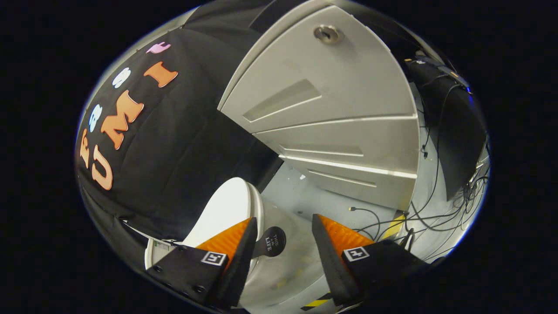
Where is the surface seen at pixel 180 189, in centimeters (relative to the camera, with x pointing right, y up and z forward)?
(-57.9, -17.0, 64.4)

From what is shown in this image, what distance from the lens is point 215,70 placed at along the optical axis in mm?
541

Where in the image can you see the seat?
(285, 270)

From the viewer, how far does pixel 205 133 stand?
649 mm

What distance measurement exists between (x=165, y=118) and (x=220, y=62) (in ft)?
1.479

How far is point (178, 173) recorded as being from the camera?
61.6cm

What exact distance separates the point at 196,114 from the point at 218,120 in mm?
126

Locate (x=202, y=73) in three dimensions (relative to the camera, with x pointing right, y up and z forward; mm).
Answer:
(-423, 532, 510)

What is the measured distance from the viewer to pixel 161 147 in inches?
20.47

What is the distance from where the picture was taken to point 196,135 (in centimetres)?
62.5

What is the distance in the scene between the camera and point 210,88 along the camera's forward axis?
0.574 m

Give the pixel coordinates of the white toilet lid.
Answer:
[229,207]

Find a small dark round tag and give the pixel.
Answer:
(271, 241)

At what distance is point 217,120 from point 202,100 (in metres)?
0.157

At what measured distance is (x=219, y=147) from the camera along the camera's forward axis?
0.721 m

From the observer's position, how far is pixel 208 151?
69.3cm
